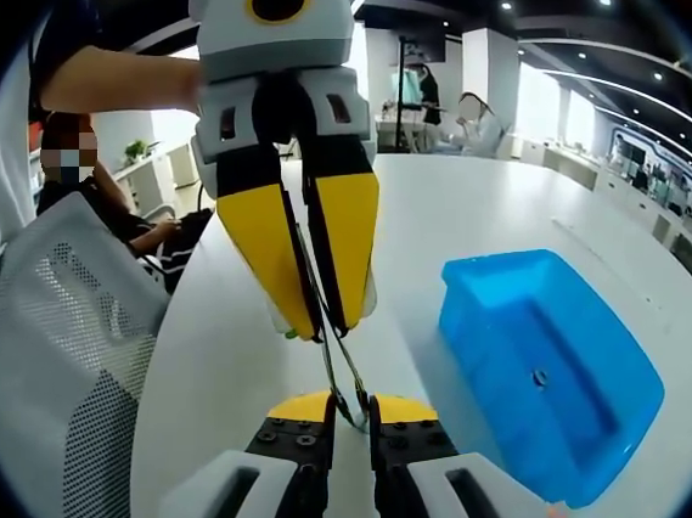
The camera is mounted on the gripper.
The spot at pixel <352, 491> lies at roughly 8.9 centimetres from the camera.
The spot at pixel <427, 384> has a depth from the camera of 14.1 centimetres.
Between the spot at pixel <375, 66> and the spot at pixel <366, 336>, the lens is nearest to the spot at pixel <366, 336>.
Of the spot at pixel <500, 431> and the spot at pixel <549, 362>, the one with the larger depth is the spot at pixel <549, 362>.
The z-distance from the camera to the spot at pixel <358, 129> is 9.2 centimetres.
